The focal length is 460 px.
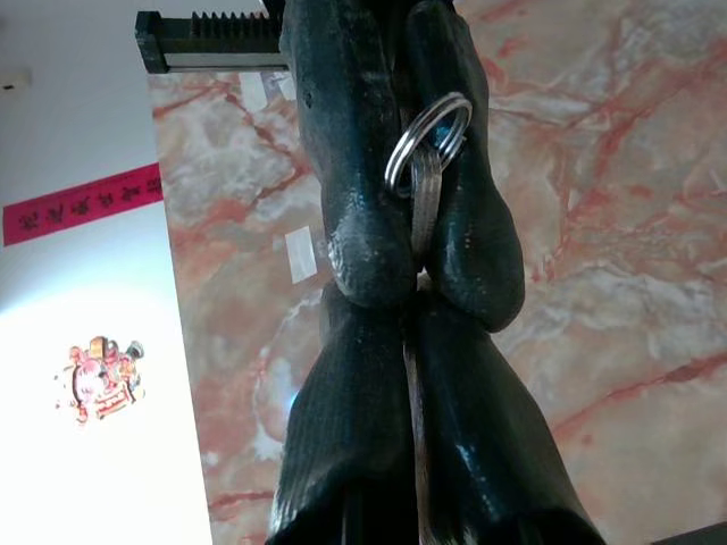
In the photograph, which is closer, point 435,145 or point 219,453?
point 435,145

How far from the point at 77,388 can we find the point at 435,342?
1.408m

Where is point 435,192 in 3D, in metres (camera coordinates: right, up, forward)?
(0.011, 0.014, 0.076)

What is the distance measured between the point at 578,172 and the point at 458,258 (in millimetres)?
589

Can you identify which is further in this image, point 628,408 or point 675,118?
point 675,118

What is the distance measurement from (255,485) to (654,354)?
1.556 ft

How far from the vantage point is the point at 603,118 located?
2.002 ft

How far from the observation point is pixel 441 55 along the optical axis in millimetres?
93

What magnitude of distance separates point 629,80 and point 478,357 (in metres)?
0.710

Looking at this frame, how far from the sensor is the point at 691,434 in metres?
0.479

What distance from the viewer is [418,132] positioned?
2.95 inches

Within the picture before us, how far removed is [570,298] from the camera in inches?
21.26

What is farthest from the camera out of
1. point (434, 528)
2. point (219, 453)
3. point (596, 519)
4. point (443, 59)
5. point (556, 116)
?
point (556, 116)

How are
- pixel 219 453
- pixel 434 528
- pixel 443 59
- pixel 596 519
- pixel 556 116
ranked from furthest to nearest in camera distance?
pixel 556 116, pixel 219 453, pixel 596 519, pixel 443 59, pixel 434 528

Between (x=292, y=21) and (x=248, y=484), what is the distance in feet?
1.783

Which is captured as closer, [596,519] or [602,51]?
[596,519]

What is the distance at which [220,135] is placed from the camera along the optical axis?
0.699 metres

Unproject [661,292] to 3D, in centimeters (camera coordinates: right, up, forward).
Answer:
(33.5, -1.8, 52.8)

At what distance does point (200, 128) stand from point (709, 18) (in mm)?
751

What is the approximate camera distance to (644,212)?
22.08 inches

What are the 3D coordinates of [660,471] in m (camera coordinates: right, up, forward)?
(0.298, -0.200, 0.472)

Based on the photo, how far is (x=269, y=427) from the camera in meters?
0.549

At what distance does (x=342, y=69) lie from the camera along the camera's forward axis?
0.268 ft
